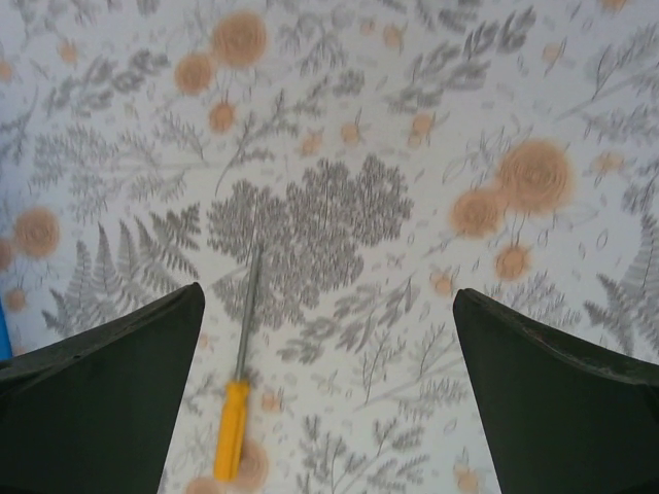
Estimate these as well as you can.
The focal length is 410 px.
1. How far forward is the screwdriver at <234, 412>, measured from the fingertips along where the gripper points? A rough figure will do.
1 cm.
2. What is the depth gap between the gripper fingertips and the thin silver shaft at <248, 314>, along the approach direction only?
(A) 1 cm
(B) 3 cm
(C) 6 cm
C
3. Which way should the end effector shift to line up with the thin silver shaft at <248, 314>, left or right?
(A) left
(B) right
A
4. How much do the fingers need to go left or right to get in line with the screwdriver at <234, 412>?
(A) right 6 cm
(B) left 6 cm
B
